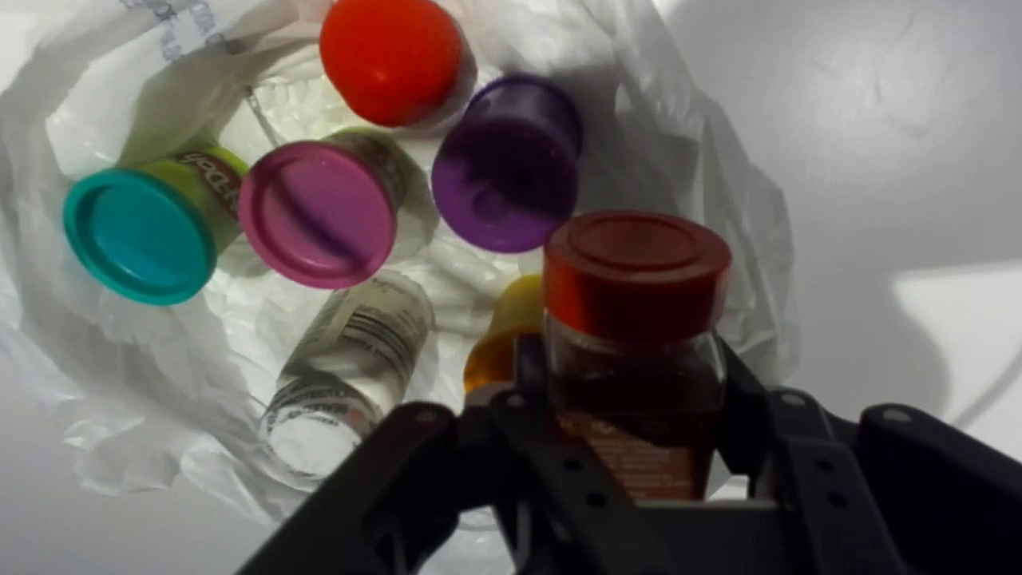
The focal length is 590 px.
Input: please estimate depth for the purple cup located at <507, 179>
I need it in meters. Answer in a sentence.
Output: Looking through the camera, the purple cup located at <507, 179> is about 0.175 meters away.
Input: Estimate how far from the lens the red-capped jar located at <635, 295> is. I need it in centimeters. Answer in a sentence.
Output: The camera sees the red-capped jar located at <635, 295> at a depth of 12.4 centimeters.
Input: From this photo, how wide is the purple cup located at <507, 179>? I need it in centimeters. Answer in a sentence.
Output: The purple cup located at <507, 179> has a width of 4.3 centimeters.
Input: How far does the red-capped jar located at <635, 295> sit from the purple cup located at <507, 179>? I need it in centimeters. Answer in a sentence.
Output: The purple cup located at <507, 179> and the red-capped jar located at <635, 295> sit about 6.8 centimeters from each other.
